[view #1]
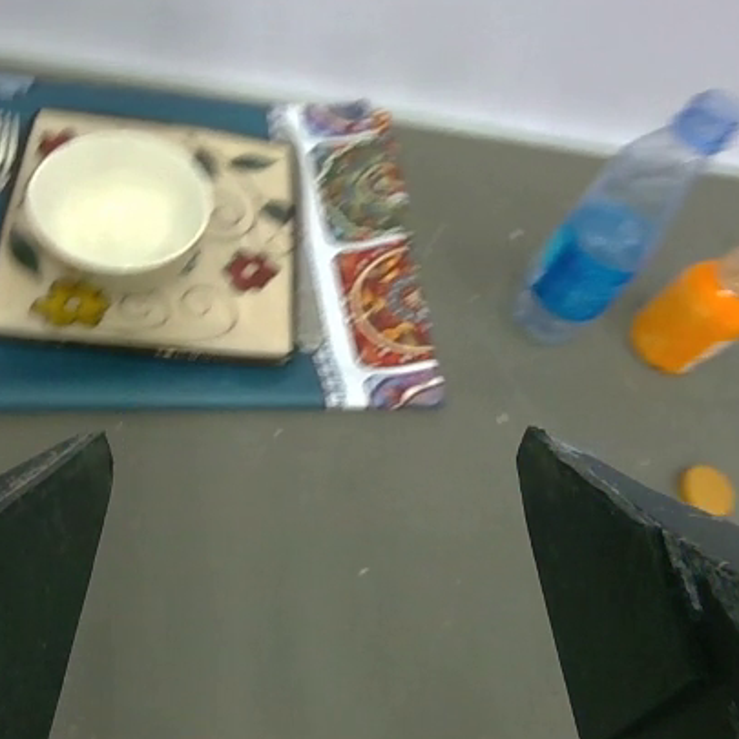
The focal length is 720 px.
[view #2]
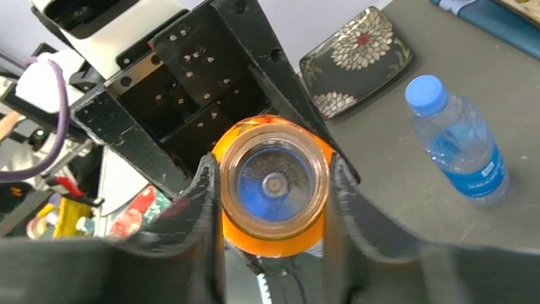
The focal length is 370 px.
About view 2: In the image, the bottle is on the right.
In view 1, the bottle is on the right.
